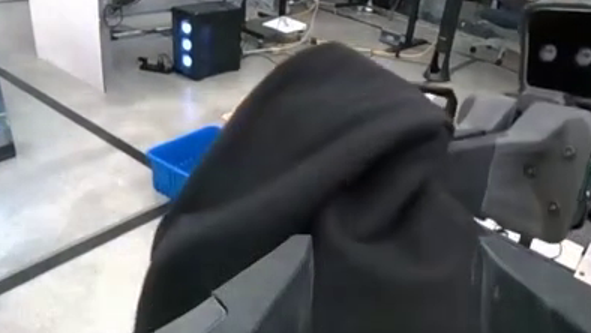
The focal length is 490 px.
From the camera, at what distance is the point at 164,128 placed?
117.61 inches

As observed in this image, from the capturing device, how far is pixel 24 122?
2.944 m

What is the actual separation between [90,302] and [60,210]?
615 millimetres

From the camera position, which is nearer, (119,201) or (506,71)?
(119,201)

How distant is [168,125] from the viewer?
3.031 meters

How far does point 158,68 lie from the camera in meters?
3.665

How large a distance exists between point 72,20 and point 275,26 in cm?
170.1

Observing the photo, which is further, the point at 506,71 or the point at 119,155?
the point at 506,71

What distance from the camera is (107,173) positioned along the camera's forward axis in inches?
100.67

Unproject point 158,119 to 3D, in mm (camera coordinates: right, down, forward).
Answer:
(-824, -286, 3075)

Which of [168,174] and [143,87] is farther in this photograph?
[143,87]

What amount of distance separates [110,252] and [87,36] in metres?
1.748

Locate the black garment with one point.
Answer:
[383, 275]

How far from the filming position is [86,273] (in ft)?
6.418

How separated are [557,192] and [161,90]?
3.456m

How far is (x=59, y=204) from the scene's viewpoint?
7.600 feet

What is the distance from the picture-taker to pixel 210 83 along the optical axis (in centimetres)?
363.7

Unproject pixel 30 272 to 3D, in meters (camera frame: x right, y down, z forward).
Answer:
(-0.995, 0.403, 1.946)
